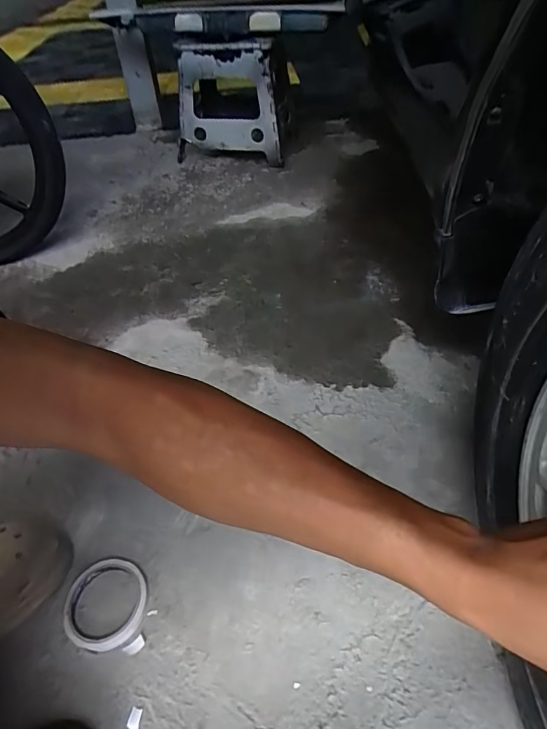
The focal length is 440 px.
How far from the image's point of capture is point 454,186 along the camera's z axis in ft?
1.348

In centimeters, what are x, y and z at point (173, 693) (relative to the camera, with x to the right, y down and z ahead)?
(-10.2, 33.5, 45.1)

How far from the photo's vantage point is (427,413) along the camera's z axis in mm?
677

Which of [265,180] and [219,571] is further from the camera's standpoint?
[265,180]

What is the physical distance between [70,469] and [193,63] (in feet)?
4.024

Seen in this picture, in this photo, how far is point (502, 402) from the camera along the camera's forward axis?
38.6 cm

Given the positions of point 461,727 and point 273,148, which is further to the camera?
point 273,148

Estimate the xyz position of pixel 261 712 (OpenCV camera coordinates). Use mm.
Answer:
(-12, 343, 436)

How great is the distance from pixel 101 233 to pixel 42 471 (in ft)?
2.387

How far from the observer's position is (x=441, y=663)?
0.455m

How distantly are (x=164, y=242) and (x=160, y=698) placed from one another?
0.929 meters

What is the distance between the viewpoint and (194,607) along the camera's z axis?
19.89 inches

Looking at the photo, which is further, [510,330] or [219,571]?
[219,571]

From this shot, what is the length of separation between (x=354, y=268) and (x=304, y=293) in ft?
0.475

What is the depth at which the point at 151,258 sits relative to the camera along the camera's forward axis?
1.067 metres

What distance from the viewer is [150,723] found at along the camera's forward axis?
1.425ft

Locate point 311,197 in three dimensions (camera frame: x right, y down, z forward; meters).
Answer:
(0.109, -0.477, 1.262)

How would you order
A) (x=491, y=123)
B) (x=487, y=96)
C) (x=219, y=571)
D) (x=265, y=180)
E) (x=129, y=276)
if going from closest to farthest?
1. (x=487, y=96)
2. (x=491, y=123)
3. (x=219, y=571)
4. (x=129, y=276)
5. (x=265, y=180)

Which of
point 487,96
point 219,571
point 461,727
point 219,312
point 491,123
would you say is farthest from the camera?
point 219,312

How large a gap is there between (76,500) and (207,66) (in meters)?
1.301

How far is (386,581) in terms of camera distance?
516 millimetres

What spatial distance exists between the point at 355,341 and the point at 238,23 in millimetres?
1090

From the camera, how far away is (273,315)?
86.7cm
